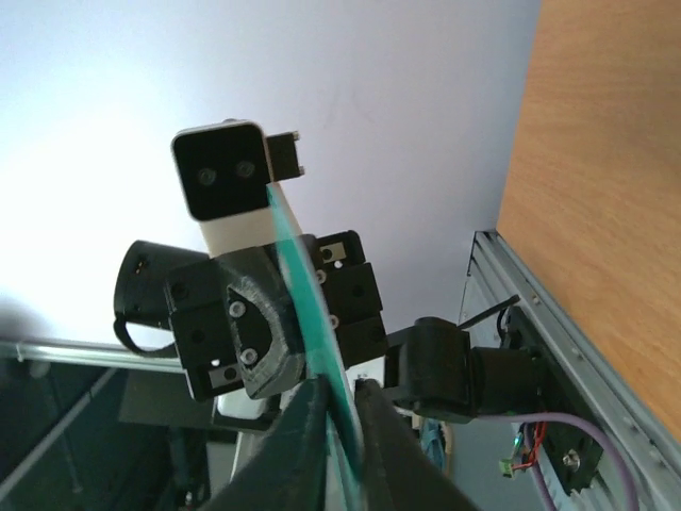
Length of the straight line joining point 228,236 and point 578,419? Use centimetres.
29.8cm

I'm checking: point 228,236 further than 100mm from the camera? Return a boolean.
True

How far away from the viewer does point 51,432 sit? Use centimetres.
269.8cm

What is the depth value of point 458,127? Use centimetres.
61.3cm

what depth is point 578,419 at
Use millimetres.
318mm

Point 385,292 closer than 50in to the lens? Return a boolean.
True

